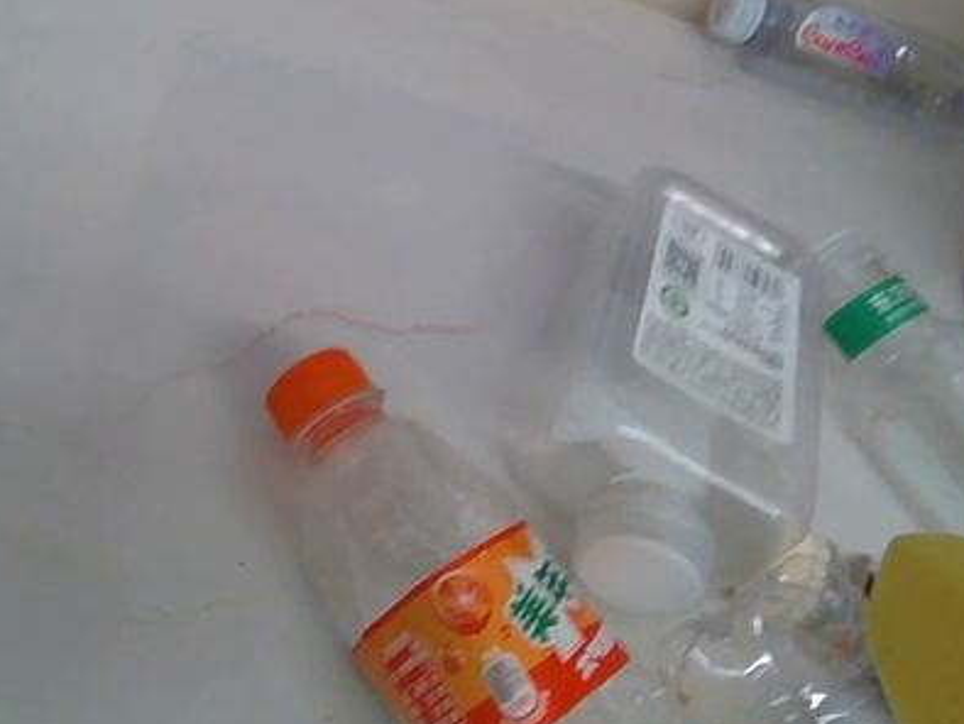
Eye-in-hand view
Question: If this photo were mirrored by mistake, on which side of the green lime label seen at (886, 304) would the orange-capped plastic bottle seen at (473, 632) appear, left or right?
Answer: right

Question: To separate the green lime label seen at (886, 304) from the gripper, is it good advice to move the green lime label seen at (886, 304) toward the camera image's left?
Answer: no

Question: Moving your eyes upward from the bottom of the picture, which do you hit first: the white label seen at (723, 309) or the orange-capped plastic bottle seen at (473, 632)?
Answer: the orange-capped plastic bottle

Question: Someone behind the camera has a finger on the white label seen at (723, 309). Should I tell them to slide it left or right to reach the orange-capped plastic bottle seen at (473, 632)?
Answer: left

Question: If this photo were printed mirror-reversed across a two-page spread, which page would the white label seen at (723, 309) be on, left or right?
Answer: left

